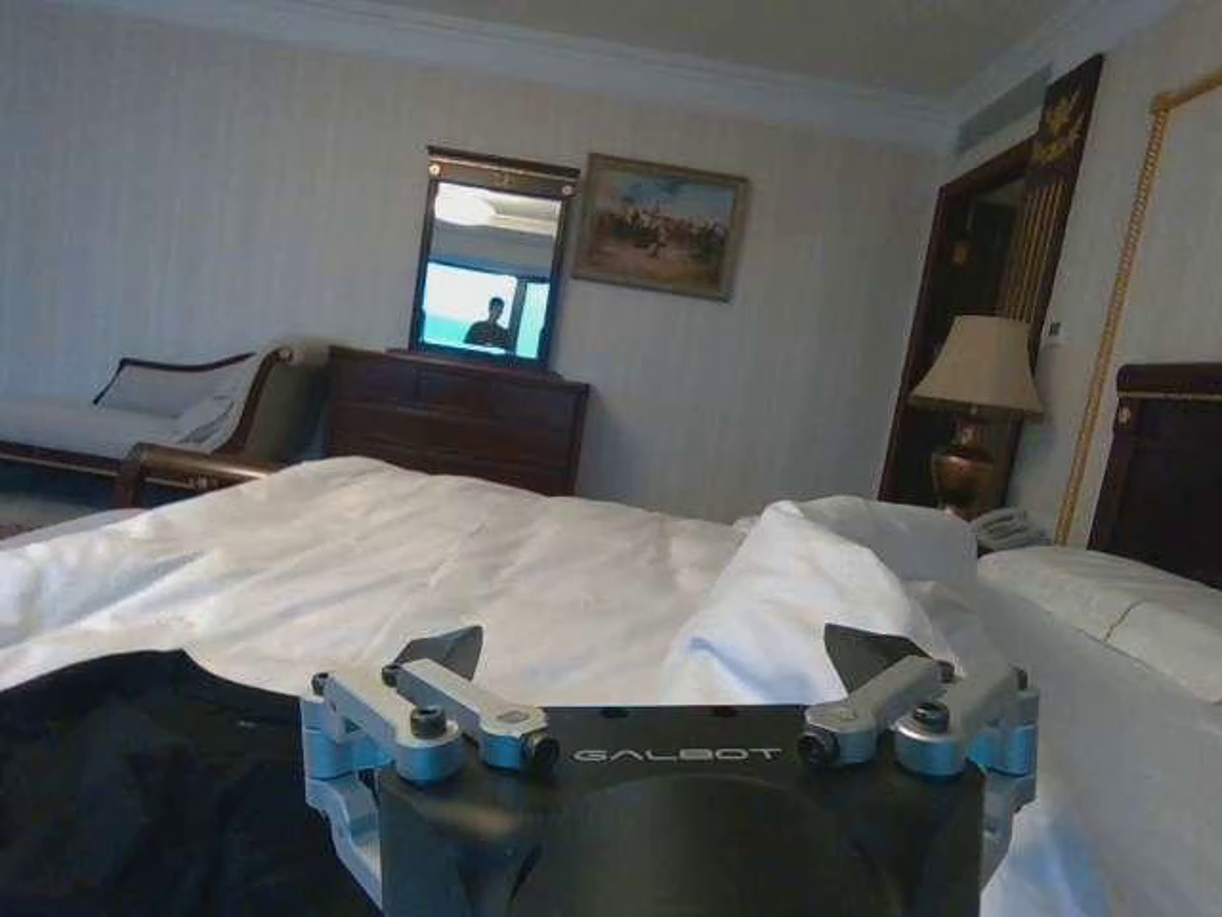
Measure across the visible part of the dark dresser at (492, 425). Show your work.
Actual span ≈ 113.0 cm
Edge pixels: (331, 398), (581, 440)
Span in pixels = √((581 - 331)² + (440 - 398)²) = 254 px
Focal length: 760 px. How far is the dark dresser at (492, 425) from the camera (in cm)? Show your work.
Depth = focal length · actual span / span in pixels = 760 · 113.0 / 254 = 338.1 cm
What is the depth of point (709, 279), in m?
3.77
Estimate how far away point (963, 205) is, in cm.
353.1
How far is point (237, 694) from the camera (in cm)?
64.4
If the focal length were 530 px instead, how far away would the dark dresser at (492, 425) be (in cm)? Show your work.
Depth = focal length · actual span / span in pixels = 530 · 113.0 / 254 = 235.8 cm
